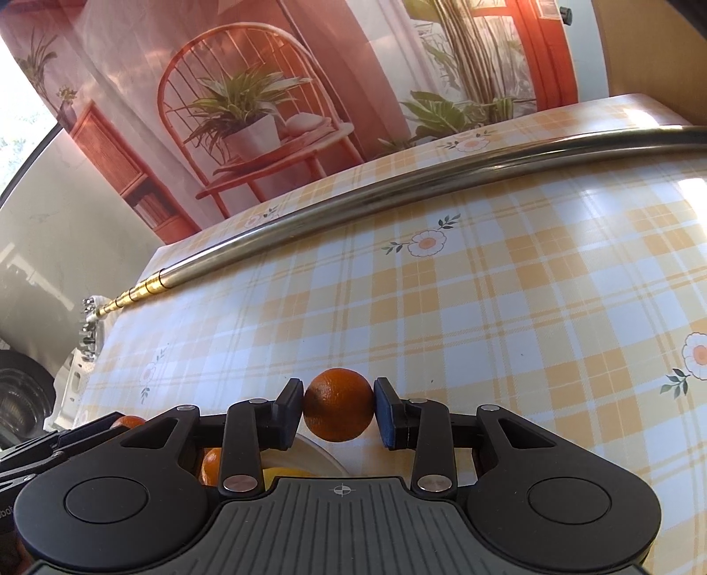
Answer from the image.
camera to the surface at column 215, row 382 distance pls 26.7 cm
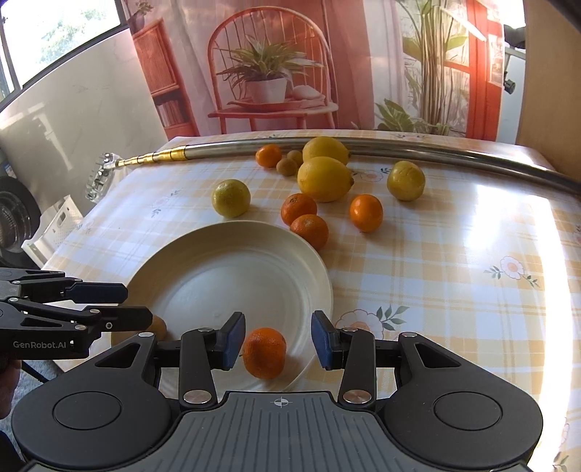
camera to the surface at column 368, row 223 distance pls 25.9 cm
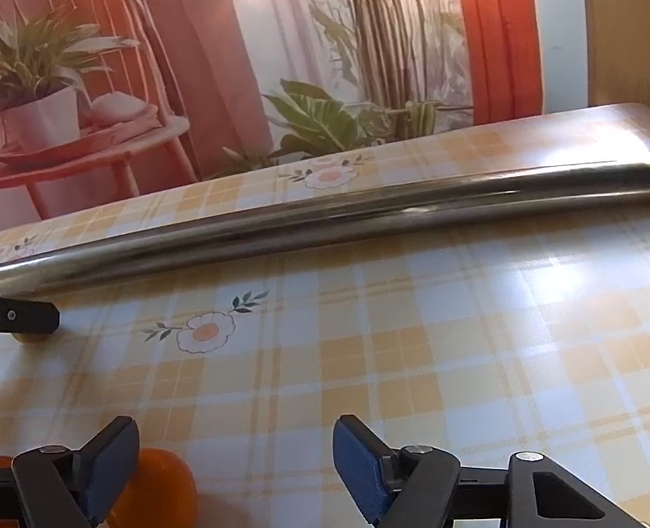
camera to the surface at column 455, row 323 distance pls 22.9 cm
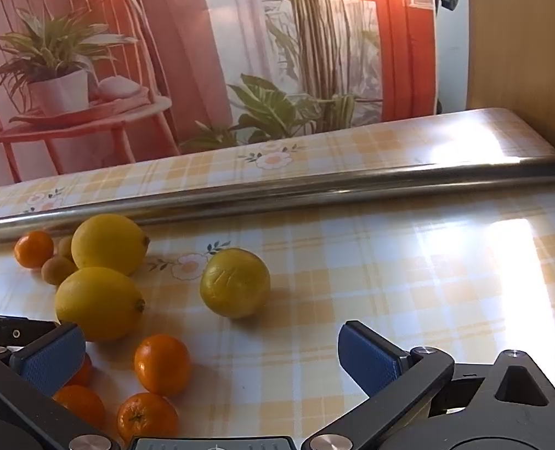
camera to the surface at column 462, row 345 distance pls 23.9 cm
